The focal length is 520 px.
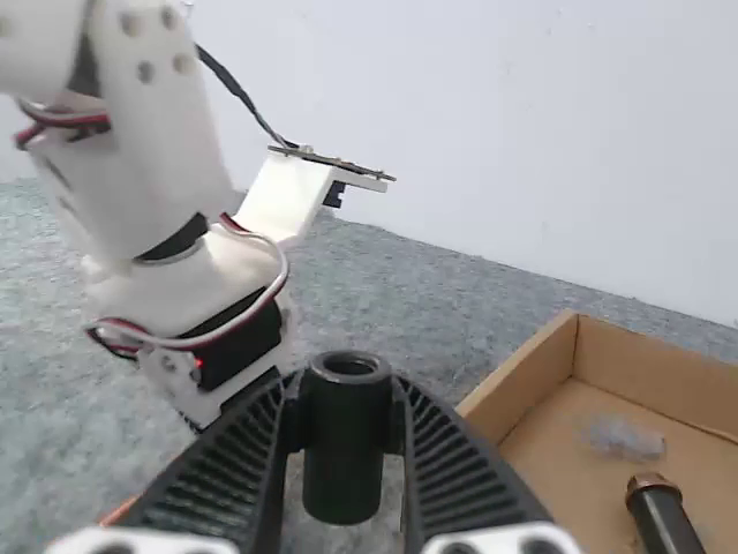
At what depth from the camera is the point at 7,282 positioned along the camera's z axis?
1.153ft

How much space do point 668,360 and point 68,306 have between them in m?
0.346

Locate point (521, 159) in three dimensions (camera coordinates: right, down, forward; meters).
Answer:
(0.108, -0.090, 0.399)

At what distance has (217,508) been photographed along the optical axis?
78 millimetres

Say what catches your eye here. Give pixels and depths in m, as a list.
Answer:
- black sleeve (343, 461): 0.106 m

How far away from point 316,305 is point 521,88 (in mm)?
217

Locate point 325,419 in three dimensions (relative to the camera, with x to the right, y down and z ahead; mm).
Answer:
(-11, 29, 106)

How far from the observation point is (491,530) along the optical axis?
2.99 inches

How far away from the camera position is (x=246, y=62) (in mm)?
503

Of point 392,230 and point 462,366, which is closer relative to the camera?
point 462,366

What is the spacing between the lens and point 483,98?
0.398 metres

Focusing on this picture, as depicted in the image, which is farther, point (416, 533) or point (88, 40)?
point (88, 40)

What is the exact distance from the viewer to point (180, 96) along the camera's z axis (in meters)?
0.130

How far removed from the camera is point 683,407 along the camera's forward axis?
25.6 centimetres

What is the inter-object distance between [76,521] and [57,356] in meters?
0.119

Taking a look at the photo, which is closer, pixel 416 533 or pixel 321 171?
pixel 416 533

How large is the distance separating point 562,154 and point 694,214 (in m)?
0.097

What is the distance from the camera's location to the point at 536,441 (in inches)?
9.50
